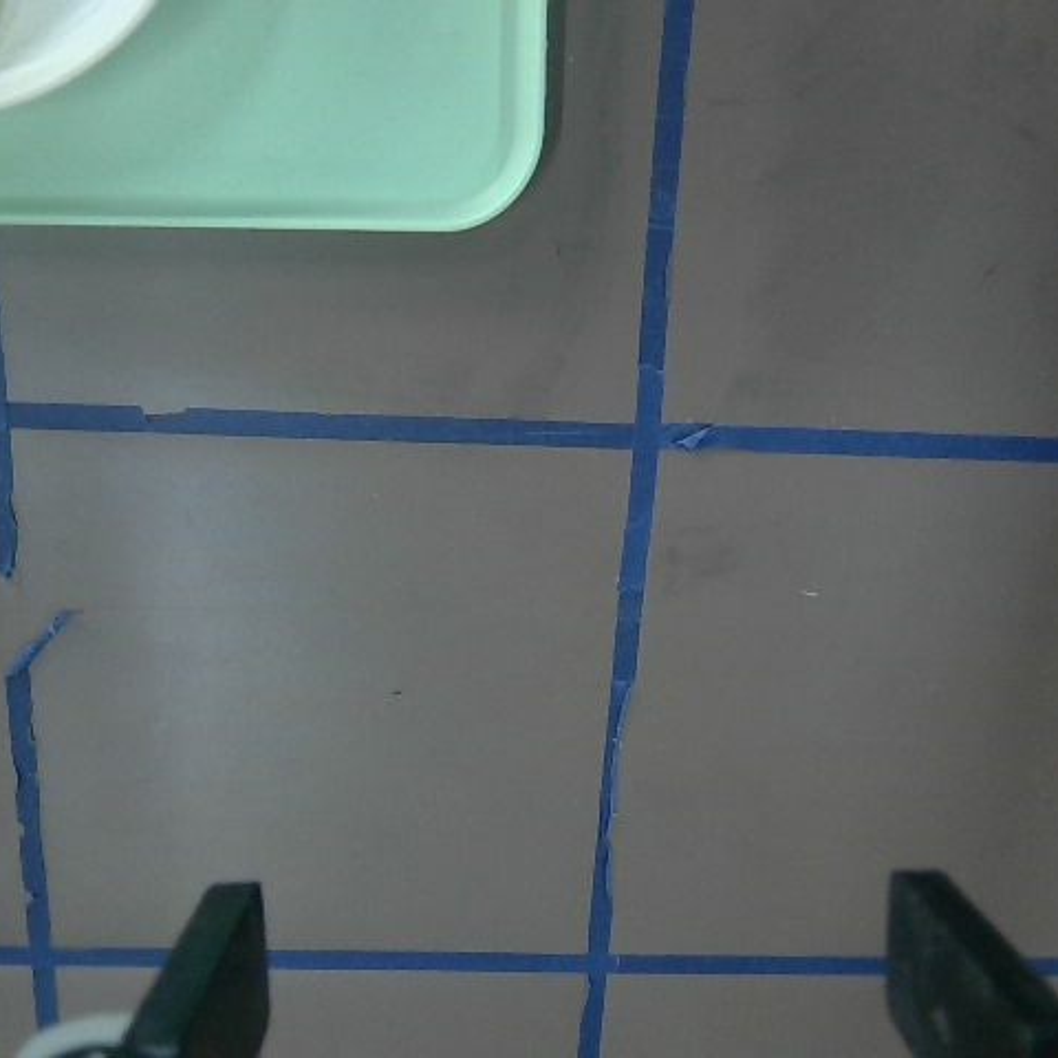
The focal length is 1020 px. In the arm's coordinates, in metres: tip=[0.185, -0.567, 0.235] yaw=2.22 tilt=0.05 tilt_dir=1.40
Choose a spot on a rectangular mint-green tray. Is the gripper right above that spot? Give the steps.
Rectangular mint-green tray: at (241, 111)
Going straight down, the gripper lands at: (508, 589)
Error right in the image ≈ -0.091 m
Error up in the image ≈ 0.178 m
Image right, in the arm's axes = (cos(yaw), sin(yaw)) = (cos(2.22), sin(2.22)) = (-0.605, 0.797)
Image up, in the arm's axes = (-sin(yaw), cos(yaw)) = (-0.797, -0.605)
Move = error right * image right + error up * image up = -0.091 * (-0.605, 0.797) + 0.178 * (-0.797, -0.605) = (-0.087, -0.180) m
Goal = tip + move = (0.185, -0.567) + (-0.087, -0.180) = (0.098, -0.747) m
Distance to move = sqrt((-0.087)^2 + (-0.180)^2) = 0.200 m
Lined up (within 0.02 m)? 0.200 >= 0.02, so no
